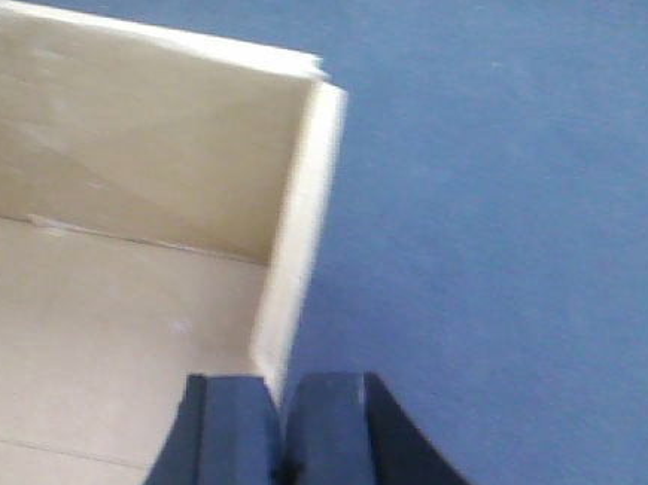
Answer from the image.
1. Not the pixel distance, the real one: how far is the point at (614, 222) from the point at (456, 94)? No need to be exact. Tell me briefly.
approx 16 centimetres
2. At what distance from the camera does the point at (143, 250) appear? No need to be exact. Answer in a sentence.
I'd estimate 47 centimetres.
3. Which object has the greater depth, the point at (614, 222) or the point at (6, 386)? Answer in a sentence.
The point at (614, 222) is the more distant one.
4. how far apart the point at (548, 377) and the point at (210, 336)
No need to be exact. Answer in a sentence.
The distance is about 22 centimetres.
